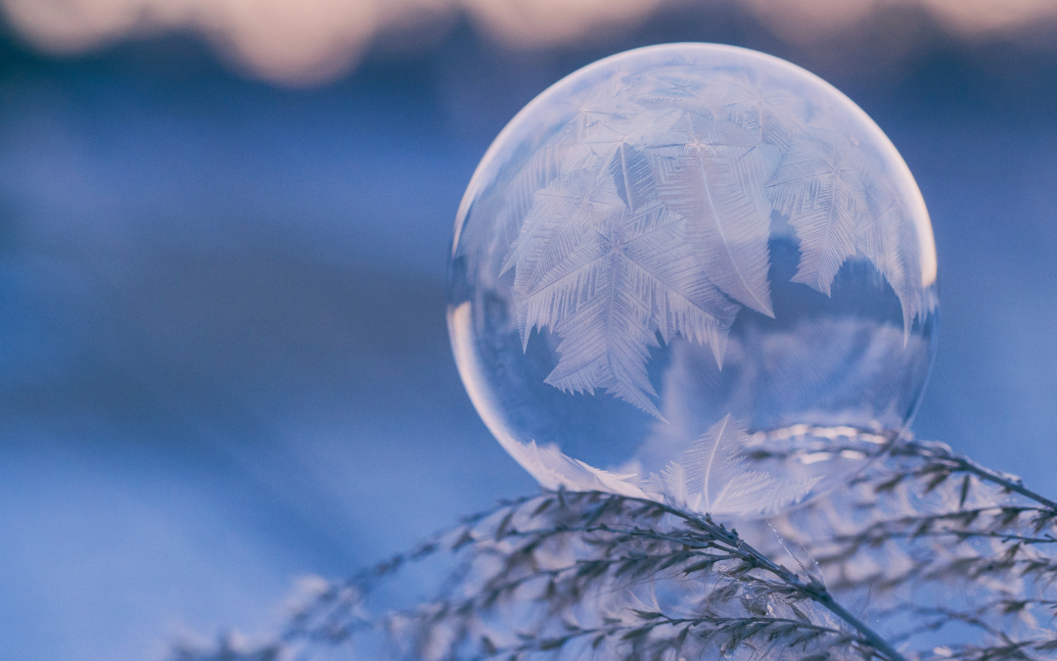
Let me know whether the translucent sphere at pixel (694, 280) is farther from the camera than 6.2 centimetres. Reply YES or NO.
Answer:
YES
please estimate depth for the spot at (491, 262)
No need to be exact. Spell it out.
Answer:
Thirteen centimetres
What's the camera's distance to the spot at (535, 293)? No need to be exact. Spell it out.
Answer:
Twelve centimetres
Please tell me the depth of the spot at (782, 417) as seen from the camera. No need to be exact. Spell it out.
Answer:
Twelve centimetres
